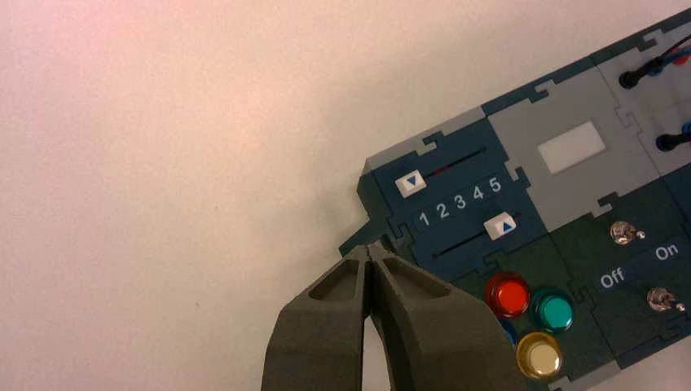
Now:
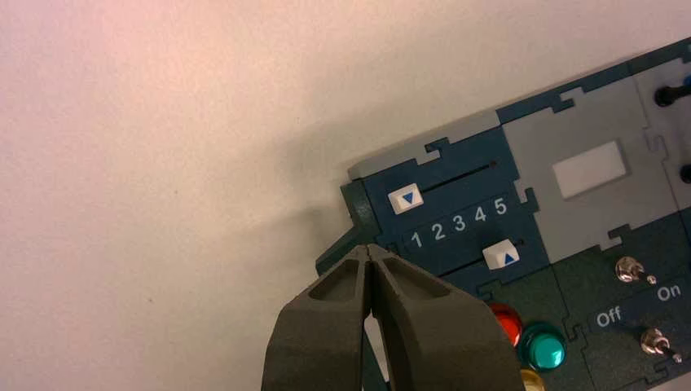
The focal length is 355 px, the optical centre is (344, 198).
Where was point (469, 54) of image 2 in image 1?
[459, 69]
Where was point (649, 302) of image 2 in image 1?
[648, 262]
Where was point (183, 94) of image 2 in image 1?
[220, 125]
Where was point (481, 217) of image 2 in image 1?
[479, 195]
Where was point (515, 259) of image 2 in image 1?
[513, 226]
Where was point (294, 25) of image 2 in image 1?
[308, 62]
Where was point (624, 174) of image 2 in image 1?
[604, 149]
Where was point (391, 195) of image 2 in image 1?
[398, 181]
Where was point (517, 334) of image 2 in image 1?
[526, 299]
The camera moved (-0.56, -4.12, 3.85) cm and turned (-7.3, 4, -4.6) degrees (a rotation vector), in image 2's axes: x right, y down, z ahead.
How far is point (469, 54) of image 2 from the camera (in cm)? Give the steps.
Match in image 1: (459, 69)
Lens distortion: small
Corrected for the turn = (459, 69) rotated by (7.3, -4, 4.6) degrees = (450, 28)
Parallax in y = 28 - 54 = -26 px
Pixels from centre = 28 - 198 = -170 px
Depth = (focal length * move down - pixels from centre * move ahead) / parallax = (355 * (-4.12) - (-170) * 3.85) / (-26) = (-1462.6 - (-654.5)) / (-26) = -808.1 / (-26) = 31.1 cm
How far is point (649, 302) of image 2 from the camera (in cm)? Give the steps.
Match in image 1: (648, 262)
Lens distortion: small
Corrected for the turn = (648, 262) rotated by (7.3, -4, 4.6) degrees = (599, 235)
Parallax in y = 235 - 302 = -67 px
Pixels from centre = 235 - 198 = 37 px
Depth = (focal length * move down - pixels from centre * move ahead) / parallax = (355 * (-4.12) - 37 * 3.85) / (-67) = (-1462.6 - 142.45) / (-67) = -1605.05 / (-67) = 24.0 cm
